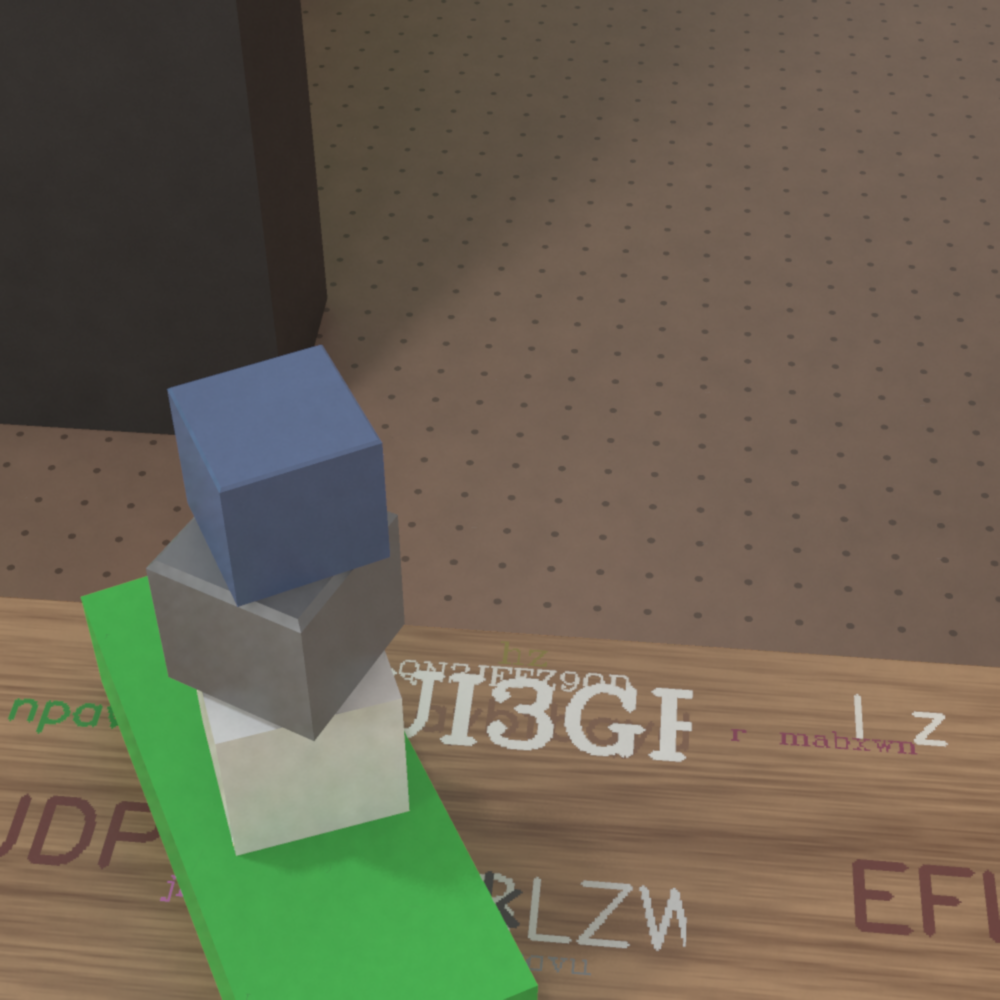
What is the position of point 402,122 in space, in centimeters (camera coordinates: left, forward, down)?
(12.6, 229.7, -48.9)

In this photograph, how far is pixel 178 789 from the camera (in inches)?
13.49

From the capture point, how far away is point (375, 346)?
1.97 m

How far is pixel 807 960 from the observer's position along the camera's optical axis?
0.35 metres

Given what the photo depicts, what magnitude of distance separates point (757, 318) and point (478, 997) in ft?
5.71

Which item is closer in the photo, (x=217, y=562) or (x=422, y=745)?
(x=217, y=562)

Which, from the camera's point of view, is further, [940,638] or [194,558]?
[940,638]

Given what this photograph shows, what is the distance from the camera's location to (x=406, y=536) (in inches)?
69.14

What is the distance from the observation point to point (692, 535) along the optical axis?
1.75 metres

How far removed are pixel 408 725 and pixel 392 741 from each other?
0.07 metres

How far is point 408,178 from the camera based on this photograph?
86.80 inches

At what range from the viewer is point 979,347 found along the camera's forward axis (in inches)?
77.29

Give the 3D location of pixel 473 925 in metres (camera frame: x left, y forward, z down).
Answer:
(0.005, 0.321, 0.077)

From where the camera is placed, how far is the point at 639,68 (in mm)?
2390

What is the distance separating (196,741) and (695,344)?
165.7 cm

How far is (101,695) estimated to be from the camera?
39.6 centimetres

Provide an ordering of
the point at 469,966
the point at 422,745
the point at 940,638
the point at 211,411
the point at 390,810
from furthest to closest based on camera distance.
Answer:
the point at 940,638, the point at 422,745, the point at 390,810, the point at 469,966, the point at 211,411

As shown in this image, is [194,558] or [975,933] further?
[975,933]

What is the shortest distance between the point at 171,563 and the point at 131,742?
0.269 ft

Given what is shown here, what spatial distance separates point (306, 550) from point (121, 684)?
9.2 cm

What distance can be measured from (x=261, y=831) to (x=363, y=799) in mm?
20

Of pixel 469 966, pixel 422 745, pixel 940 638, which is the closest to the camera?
pixel 469 966

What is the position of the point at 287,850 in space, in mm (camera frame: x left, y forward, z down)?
(40, 332, 66)
